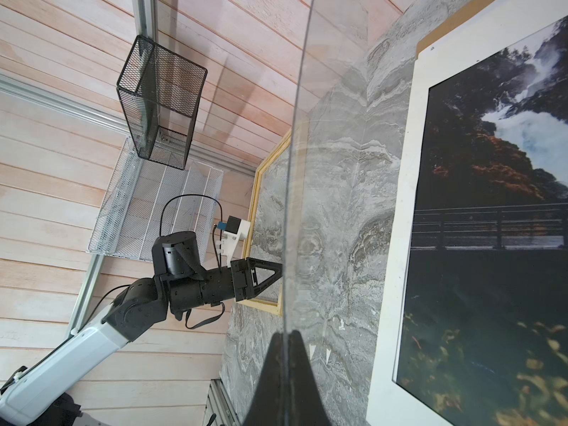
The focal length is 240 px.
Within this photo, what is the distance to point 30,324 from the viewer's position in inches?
26.39

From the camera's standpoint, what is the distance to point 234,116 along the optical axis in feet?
2.283

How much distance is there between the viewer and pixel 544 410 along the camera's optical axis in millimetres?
149

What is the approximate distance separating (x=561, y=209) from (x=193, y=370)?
970mm

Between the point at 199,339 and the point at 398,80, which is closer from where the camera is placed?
the point at 398,80

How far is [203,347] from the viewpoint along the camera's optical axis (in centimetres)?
84.6

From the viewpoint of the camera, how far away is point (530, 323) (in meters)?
0.163

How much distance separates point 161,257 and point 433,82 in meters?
0.445

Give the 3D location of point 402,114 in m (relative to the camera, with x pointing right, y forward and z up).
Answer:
(0.158, 0.316, 0.124)

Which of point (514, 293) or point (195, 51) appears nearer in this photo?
point (514, 293)

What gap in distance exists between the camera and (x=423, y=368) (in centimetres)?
21.7

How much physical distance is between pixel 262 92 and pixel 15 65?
27.12 inches

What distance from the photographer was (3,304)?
0.653 meters

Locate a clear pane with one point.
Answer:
[298,147]

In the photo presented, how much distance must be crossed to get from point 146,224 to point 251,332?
0.471m

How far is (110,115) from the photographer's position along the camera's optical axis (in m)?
0.790

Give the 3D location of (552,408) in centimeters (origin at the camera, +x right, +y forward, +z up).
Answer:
(16.4, 14.7, -11.1)

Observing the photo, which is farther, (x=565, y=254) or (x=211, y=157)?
(x=211, y=157)
